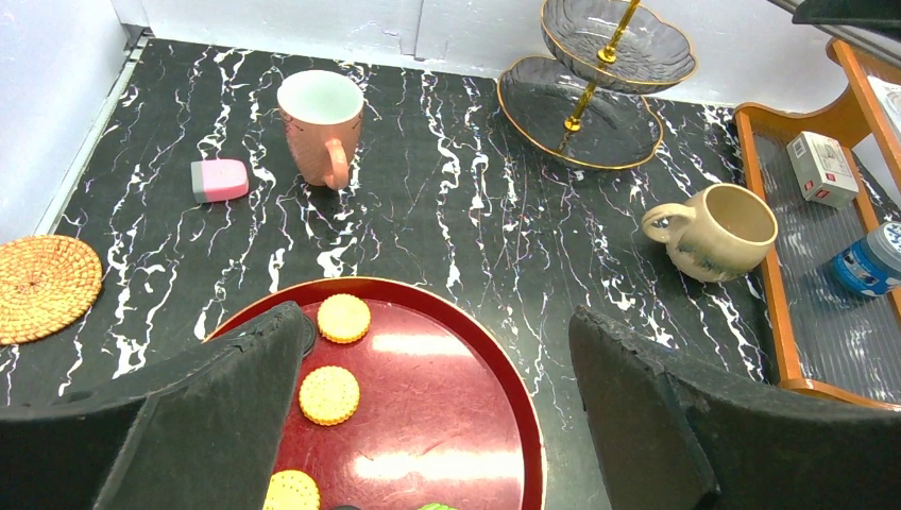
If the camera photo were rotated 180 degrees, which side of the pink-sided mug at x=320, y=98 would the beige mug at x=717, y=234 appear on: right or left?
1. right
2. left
2
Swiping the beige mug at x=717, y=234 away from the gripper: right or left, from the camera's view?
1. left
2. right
2
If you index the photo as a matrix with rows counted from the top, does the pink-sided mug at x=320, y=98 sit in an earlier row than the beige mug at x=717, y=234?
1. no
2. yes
2
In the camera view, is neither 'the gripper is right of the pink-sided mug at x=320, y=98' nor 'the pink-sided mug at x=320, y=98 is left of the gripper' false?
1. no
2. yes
2
